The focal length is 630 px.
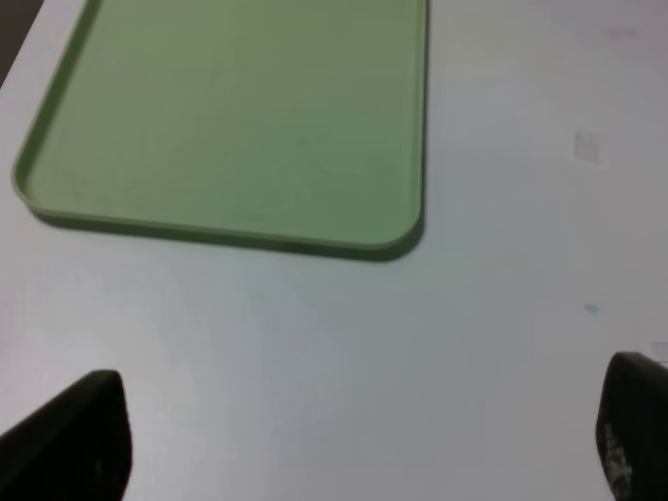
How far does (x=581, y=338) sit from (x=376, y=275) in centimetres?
12.9

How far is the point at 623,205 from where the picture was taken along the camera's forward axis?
43.8 centimetres

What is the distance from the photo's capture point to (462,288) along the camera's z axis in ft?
1.305

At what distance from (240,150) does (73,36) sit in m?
0.164

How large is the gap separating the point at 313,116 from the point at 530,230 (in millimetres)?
171

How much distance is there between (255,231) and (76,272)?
110mm

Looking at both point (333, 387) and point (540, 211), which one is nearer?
point (333, 387)

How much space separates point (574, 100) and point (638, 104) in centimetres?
4.9

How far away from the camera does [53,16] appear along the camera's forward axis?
49.8 centimetres

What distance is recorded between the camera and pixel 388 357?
371mm

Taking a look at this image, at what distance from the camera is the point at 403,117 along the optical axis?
465 millimetres

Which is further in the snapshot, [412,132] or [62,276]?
[412,132]

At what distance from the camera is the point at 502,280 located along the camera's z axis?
40.3 centimetres

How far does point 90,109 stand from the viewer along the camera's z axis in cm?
45.0

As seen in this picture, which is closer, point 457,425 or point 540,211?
point 457,425

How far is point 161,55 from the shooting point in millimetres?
481

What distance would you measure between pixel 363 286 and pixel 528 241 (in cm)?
11.6

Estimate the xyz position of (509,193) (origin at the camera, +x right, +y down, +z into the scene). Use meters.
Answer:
(0.122, -0.036, 0.438)

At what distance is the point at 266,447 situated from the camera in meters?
0.341

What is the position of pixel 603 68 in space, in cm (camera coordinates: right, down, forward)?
(21.4, -14.1, 50.7)

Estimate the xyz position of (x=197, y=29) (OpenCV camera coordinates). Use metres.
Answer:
(-0.105, -0.168, 0.496)
